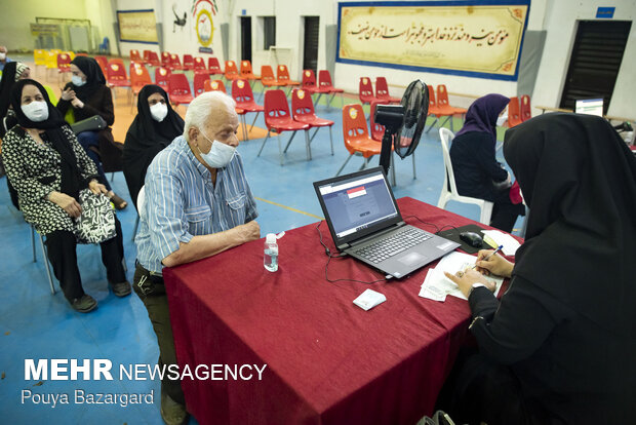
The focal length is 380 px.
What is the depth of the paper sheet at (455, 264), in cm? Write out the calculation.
Opposite edges: (420, 286), (503, 278)
Actual size: about 31.0 cm
Apparent size = sqrt((503 - 420)^2 + (286 - 278)^2) = 83 px
Depth = focal length * actual size / apparent size = 380 * 31.0 / 83 = 141.9 cm
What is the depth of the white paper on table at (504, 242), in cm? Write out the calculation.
Opposite edges: (482, 230), (516, 251)
Actual size: about 18.2 cm
Apparent size = sqrt((516 - 482)^2 + (251 - 230)^2) = 40 px
Depth = focal length * actual size / apparent size = 380 * 18.2 / 40 = 172.9 cm
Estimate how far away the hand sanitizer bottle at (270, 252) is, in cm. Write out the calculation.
Opposite edges: (271, 233), (270, 272)
Actual size: about 14.5 cm
Apparent size = sqrt((271 - 270)^2 + (272 - 233)^2) = 39 px
Depth = focal length * actual size / apparent size = 380 * 14.5 / 39 = 141.3 cm
